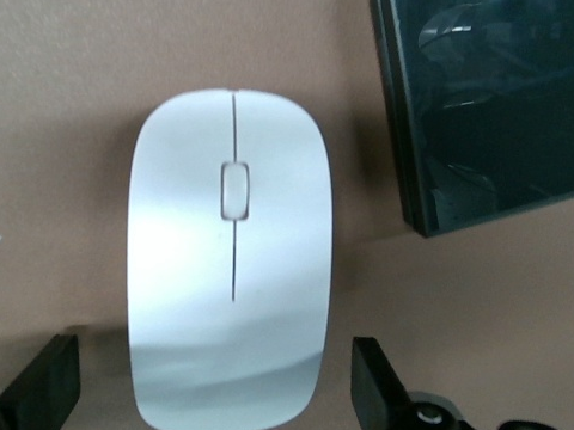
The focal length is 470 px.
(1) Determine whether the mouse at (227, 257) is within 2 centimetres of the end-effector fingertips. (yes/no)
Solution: No
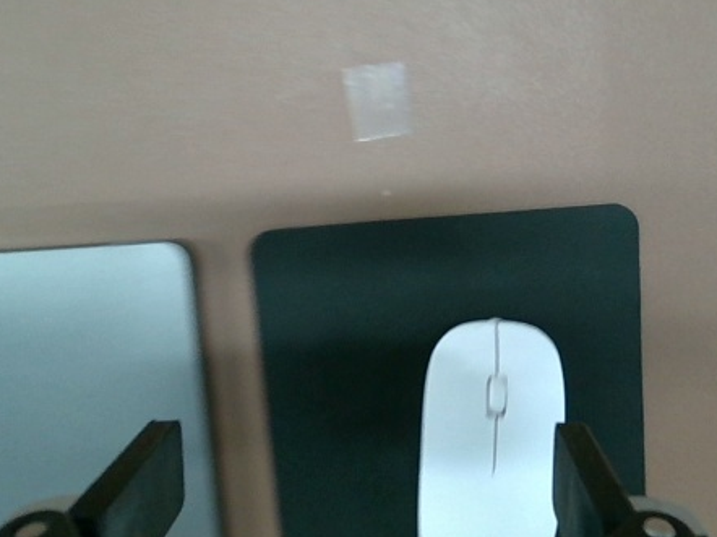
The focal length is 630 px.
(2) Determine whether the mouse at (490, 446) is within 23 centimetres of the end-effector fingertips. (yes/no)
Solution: Yes
